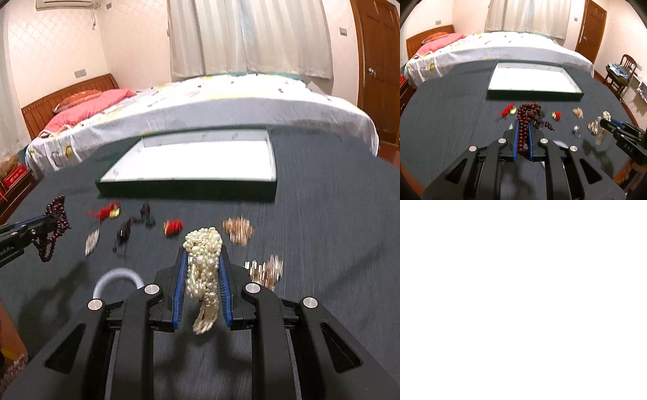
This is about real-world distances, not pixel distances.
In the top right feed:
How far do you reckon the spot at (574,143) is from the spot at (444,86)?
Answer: 493 millimetres.
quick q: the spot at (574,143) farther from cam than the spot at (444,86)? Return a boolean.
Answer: False
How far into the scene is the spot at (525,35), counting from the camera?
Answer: 1228 millimetres.
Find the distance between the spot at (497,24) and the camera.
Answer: 1361 millimetres.
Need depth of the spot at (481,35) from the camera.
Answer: 1144 millimetres.
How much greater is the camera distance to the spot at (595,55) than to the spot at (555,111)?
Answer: 1624 millimetres.
